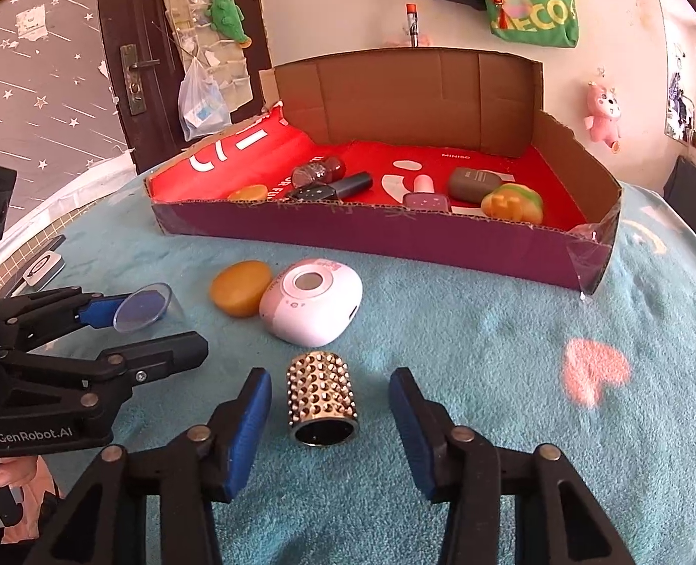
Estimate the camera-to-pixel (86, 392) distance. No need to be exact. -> 72 mm
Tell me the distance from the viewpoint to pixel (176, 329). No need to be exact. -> 162 mm
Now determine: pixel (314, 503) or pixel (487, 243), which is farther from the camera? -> Pixel (487, 243)
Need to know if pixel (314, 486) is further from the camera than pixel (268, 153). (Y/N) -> N
